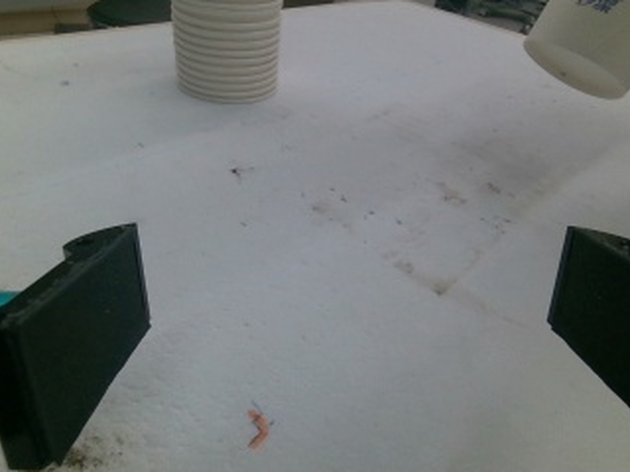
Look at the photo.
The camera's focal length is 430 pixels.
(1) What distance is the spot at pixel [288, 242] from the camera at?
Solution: 188 millimetres
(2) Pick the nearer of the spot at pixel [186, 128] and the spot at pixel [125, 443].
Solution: The spot at pixel [125, 443]
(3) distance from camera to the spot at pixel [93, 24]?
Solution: 1092 millimetres
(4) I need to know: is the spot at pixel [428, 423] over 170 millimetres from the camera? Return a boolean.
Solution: False
